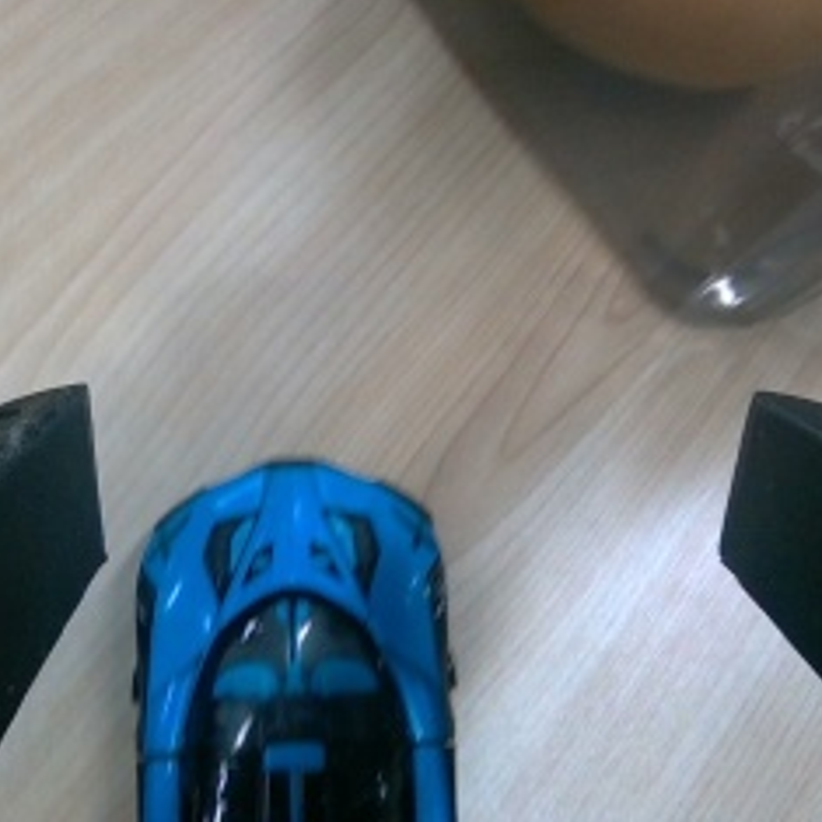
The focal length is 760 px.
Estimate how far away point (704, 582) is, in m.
0.19
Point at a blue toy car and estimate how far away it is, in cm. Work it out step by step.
Position in the image: (295, 680)
Edges: (138, 641), (445, 641)
Size in the image = 445 - 138 = 307 px
Physical size ≈ 6.5 cm
Distance from the camera = focal length * physical size / size in the image = 760 * 6.5 / 307 = 16.1 cm
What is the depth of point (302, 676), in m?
0.15
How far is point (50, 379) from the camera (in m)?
0.20
